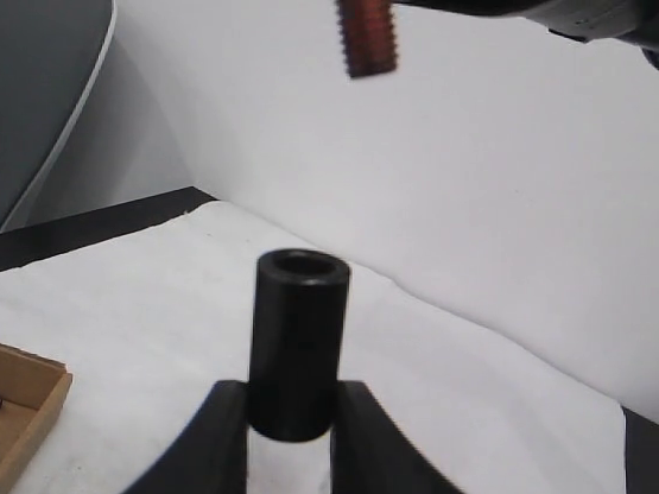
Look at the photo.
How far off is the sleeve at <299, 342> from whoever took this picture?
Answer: Around 0.107 meters.
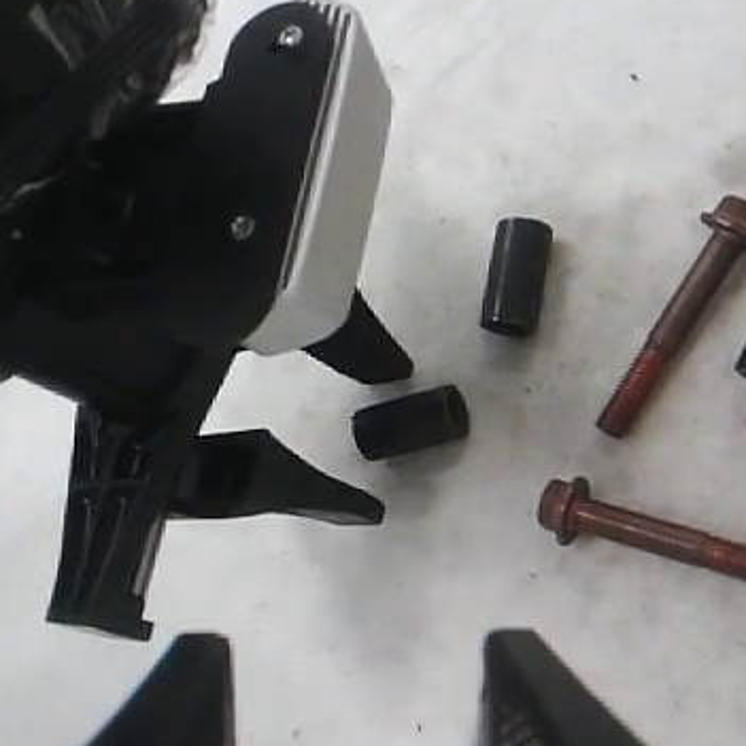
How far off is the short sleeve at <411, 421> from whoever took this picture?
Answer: Around 0.322 meters.
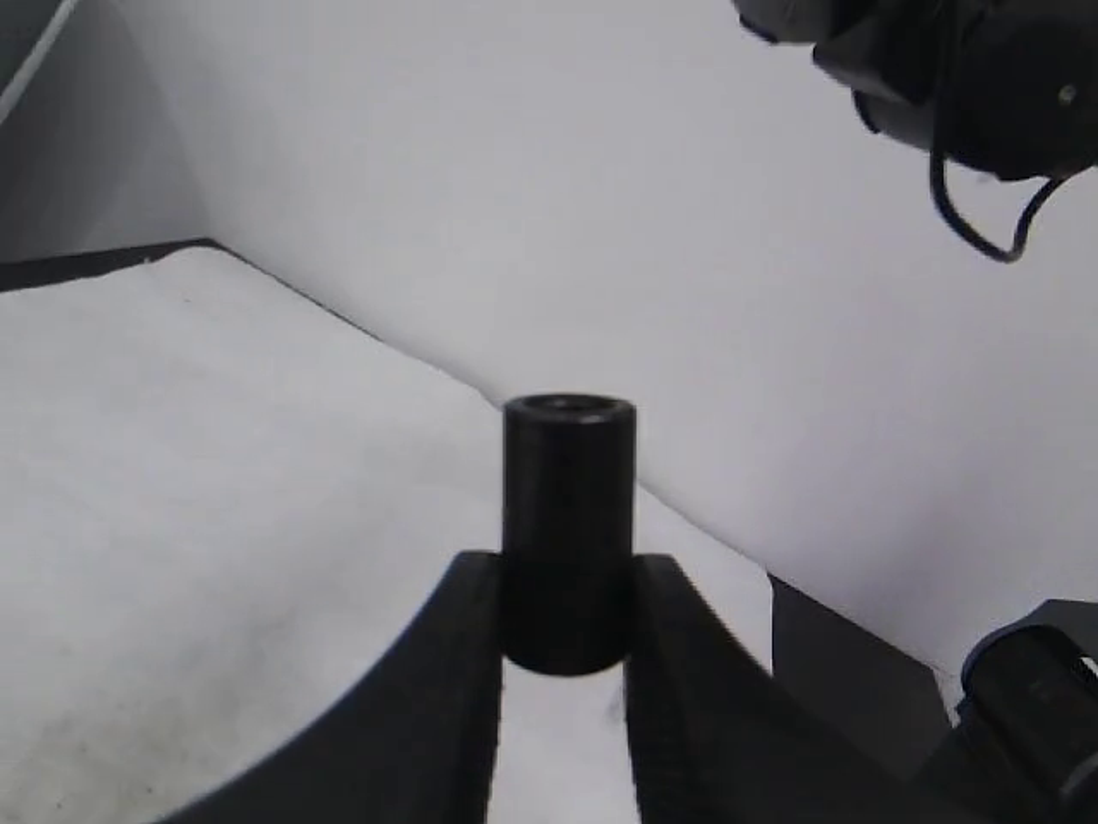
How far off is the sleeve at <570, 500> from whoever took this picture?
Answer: Around 0.106 meters.
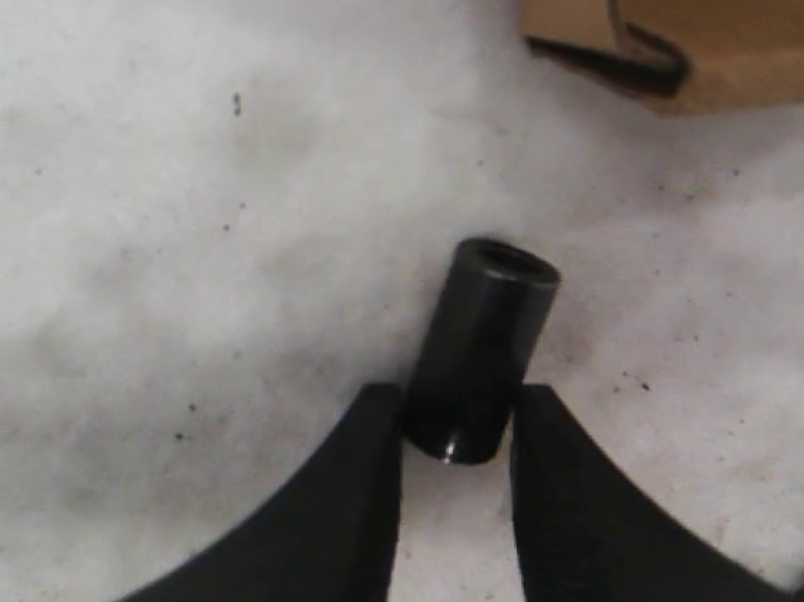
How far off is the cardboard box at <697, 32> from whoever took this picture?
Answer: Around 0.085 meters.
